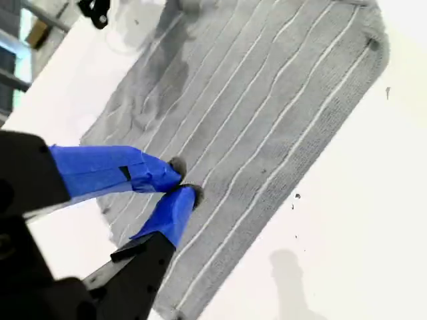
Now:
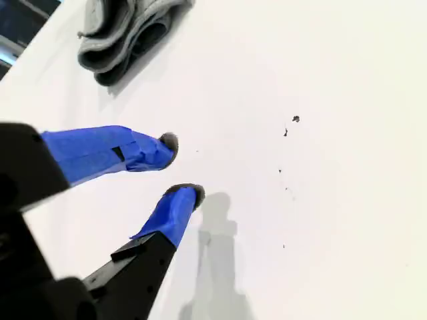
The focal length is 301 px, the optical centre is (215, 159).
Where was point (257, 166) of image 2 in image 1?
[275, 226]
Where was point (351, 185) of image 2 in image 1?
[346, 238]
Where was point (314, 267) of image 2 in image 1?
[332, 299]
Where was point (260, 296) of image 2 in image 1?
out of view
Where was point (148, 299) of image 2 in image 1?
on the gripper
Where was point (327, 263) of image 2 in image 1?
[341, 295]
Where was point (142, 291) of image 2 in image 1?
on the gripper
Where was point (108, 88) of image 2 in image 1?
hidden
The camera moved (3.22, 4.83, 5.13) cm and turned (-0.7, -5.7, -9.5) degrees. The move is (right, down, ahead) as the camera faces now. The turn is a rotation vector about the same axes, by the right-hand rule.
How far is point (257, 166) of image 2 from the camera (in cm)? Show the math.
Same point in image 1: (275, 226)
Lens distortion: small
With the camera's turn undone = (275, 226) rotated by (0.7, 5.7, 9.5) degrees = (295, 235)
Parallax in y = 235 - 166 = 69 px
Pixels from centre = 235 - 159 = 76 px
Depth = (focal length · move down - pixels from centre · move ahead) / parallax = (301 · 4.83 - 76 · 5.13) / 69 = (1453.83 - 389.88) / 69 = 1063.95 / 69 = 15.4 cm
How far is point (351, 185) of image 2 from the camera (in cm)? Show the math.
Same point in image 1: (346, 238)
Lens distortion: small
With the camera's turn undone = (346, 238) rotated by (0.7, 5.7, 9.5) degrees = (367, 262)
Parallax in y = 262 - 185 = 77 px
Pixels from centre = 262 - 159 = 103 px
Depth = (focal length · move down - pixels from centre · move ahead) / parallax = (301 · 4.83 - 103 · 5.13) / 77 = (1453.83 - 528.39) / 77 = 925.44 / 77 = 12.0 cm
